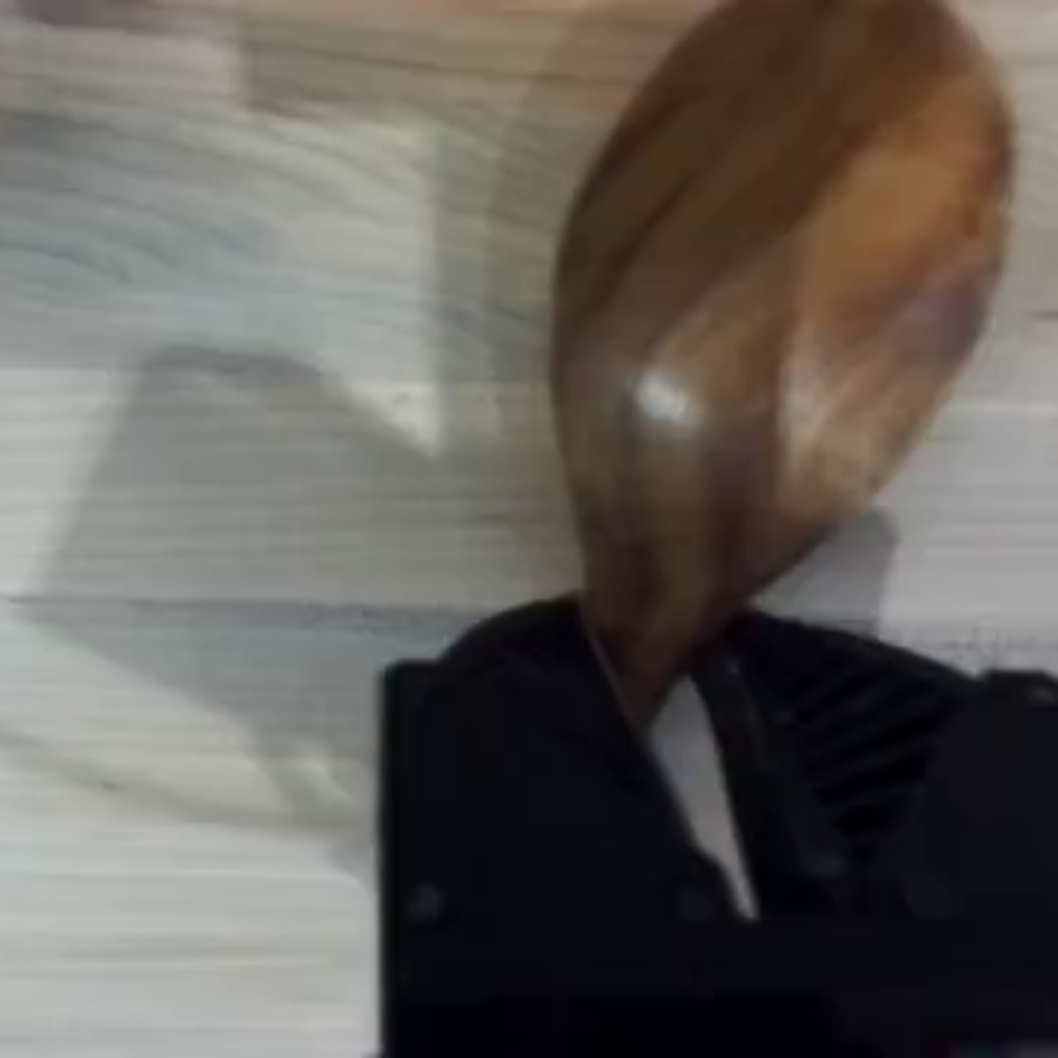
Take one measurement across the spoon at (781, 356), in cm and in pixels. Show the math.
Real size ≈ 6.4 cm
Edge pixels: (565, 226), (917, 438)
Size in the image = √((917 − 565)² + (438 − 226)²) = 411 px
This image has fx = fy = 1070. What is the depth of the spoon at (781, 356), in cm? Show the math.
Distance from the camera = focal length × real size ÷ size in the image = 1070 × 6.4 ÷ 411 = 16.7 cm
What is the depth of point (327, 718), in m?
0.221
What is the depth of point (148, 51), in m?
0.169
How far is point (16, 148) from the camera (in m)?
0.176
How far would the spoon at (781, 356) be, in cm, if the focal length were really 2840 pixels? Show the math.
Distance from the camera = focal length × real size ÷ size in the image = 2840 × 6.4 ÷ 411 = 44.2 cm
